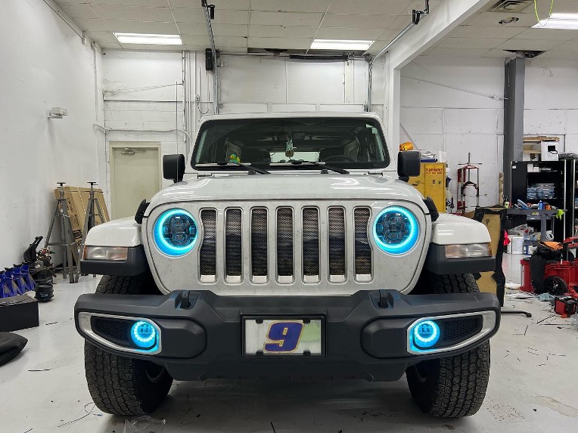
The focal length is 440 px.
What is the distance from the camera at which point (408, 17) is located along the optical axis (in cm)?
805

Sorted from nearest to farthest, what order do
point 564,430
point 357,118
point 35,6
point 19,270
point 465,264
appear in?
point 465,264 < point 564,430 < point 357,118 < point 19,270 < point 35,6

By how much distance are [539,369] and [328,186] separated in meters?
2.15

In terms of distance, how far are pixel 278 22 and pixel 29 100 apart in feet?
14.7

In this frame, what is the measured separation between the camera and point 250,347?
162 centimetres

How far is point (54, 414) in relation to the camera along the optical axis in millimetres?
2276

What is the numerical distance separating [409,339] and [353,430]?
716mm

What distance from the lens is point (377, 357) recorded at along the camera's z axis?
1628 mm

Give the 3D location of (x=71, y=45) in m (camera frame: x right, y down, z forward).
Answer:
(-3.98, -3.13, 7.97)

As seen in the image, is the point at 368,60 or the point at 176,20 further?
the point at 368,60

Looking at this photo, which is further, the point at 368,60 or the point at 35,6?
the point at 368,60

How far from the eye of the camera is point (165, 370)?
231cm

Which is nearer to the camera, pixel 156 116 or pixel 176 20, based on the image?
pixel 176 20

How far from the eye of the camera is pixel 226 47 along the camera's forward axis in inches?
378

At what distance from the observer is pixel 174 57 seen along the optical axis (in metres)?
9.74

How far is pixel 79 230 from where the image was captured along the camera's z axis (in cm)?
703

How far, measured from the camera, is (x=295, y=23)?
8.29 meters

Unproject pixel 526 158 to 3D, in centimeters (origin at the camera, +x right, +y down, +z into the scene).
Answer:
(618, -151, 1137)

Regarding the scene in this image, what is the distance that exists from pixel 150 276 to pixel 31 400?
1183 millimetres

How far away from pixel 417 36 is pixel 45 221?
752 centimetres

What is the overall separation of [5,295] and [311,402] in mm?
4209

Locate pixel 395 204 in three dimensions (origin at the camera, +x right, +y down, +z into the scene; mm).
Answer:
(431, -49, 1771)

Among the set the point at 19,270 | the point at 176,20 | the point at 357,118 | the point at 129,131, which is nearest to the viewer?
the point at 357,118
